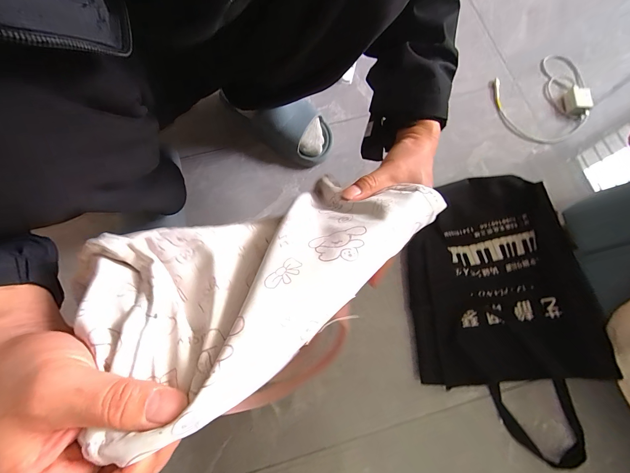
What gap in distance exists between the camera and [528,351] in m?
0.518

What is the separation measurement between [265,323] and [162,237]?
0.139 m

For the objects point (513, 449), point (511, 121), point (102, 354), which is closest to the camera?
point (102, 354)

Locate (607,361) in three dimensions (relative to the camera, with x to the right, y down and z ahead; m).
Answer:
(0.455, 0.195, 0.460)

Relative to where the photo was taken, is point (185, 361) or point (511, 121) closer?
point (185, 361)

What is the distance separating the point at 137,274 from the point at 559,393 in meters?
0.673

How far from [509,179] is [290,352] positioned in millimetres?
581

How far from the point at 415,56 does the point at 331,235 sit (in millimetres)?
237

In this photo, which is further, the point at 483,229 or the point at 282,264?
the point at 483,229

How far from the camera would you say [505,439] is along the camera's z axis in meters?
0.489

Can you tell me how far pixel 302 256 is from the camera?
0.777 ft

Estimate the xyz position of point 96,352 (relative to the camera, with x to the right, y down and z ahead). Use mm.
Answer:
(-135, 72, 182)

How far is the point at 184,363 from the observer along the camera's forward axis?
0.187 metres

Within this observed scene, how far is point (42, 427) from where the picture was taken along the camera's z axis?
154mm

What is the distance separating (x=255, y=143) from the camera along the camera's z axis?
62.8 centimetres

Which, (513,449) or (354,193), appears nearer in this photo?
(354,193)

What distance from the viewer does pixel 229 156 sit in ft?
2.100

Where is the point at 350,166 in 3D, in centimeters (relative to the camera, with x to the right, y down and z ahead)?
(7.8, -15.1, 63.8)

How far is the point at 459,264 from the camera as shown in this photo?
553 millimetres

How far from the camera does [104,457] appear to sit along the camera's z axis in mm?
156

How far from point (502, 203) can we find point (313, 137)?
392mm

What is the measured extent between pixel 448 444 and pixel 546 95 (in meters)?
0.755

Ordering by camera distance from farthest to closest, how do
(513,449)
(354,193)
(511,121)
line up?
(511,121), (513,449), (354,193)
